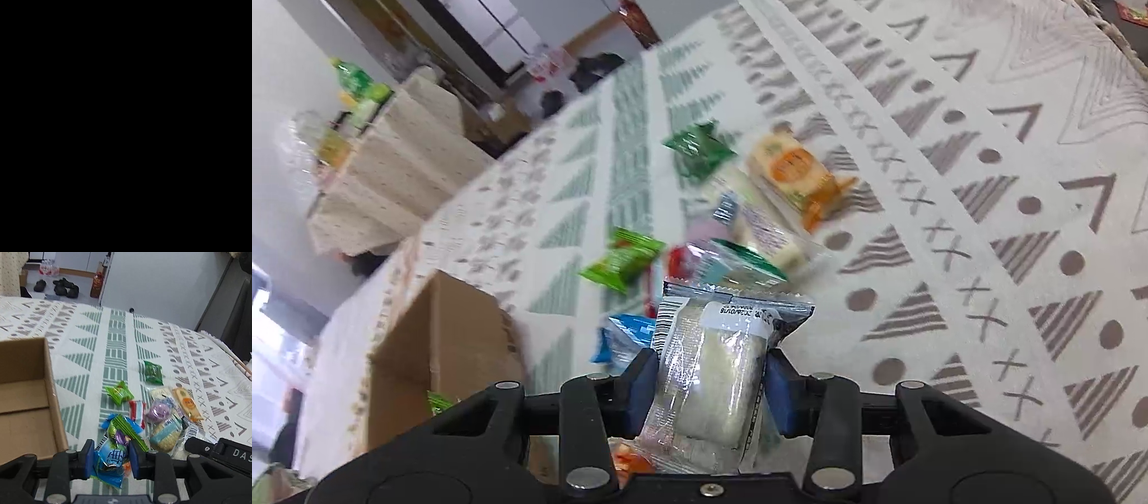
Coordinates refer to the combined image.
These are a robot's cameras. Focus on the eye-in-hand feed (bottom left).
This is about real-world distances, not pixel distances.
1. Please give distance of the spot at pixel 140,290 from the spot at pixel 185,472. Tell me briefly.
About 1600 millimeters apart.
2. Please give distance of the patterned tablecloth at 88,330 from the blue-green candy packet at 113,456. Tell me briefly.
About 442 millimeters apart.
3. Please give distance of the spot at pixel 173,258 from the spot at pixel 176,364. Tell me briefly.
About 1221 millimeters apart.
